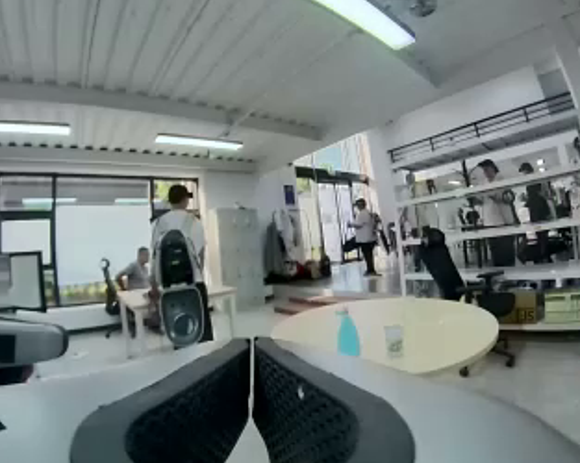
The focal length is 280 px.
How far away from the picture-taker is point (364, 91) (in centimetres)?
323.0

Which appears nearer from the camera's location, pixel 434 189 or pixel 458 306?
pixel 458 306

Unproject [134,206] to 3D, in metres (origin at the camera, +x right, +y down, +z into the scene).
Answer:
(-2.692, -0.406, 4.381)

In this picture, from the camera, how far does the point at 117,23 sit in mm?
1508

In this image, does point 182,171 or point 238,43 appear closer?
point 238,43

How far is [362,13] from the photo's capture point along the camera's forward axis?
1483mm

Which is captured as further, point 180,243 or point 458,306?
point 180,243

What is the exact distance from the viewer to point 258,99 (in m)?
3.09

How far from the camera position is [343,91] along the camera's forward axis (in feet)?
10.52

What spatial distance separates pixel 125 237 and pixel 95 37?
3.41 metres

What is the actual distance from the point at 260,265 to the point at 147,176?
2.66m

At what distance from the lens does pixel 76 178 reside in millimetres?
3762

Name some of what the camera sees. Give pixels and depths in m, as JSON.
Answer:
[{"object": "container", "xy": [347, 332], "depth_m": 0.959}]

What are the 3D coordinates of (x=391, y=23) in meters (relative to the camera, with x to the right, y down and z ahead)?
(0.737, -1.385, 1.584)

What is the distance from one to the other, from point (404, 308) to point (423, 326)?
33.2 centimetres

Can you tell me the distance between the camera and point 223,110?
321.5cm

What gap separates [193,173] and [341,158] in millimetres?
3796

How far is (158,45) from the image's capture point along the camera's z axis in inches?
73.80
